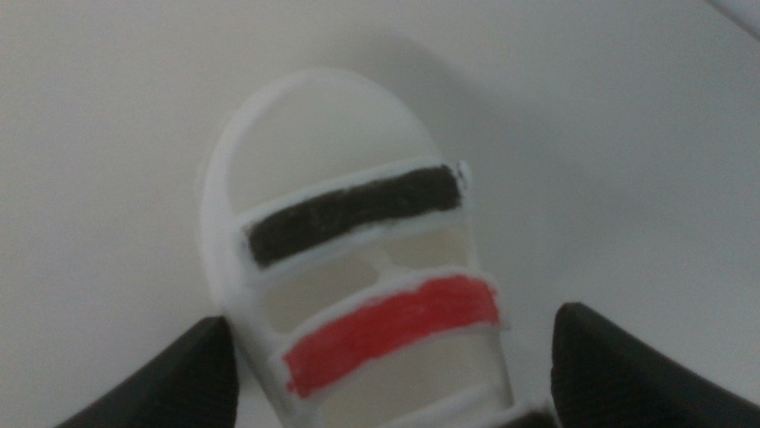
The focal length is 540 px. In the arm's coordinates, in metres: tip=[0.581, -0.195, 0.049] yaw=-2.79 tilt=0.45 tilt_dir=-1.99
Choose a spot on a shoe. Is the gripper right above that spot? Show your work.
Shoe: pixel (356, 274)
Going straight down, the gripper lands at: (402, 346)
Gap right in the image ≈ -0.014 m
Gap up in the image ≈ 0.020 m
Image right, in the arm's axes = (cos(yaw), sin(yaw)) = (cos(-2.79), sin(-2.79)) = (-0.939, -0.344)
Image up, in the arm's axes = (-sin(yaw), cos(yaw)) = (0.344, -0.939)
Move = gap right * image right + gap up * image up = -0.014 * (-0.939, -0.344) + 0.020 * (0.344, -0.939) = (0.020, -0.014) m
New position = tip + move = (0.581, -0.195) + (0.020, -0.014) = (0.601, -0.209) m
Length of the move = sqrt(0.020^2 + (-0.014)^2) = 0.024 m
Lined up (within 0.02 m)? 0.024 >= 0.02, so no
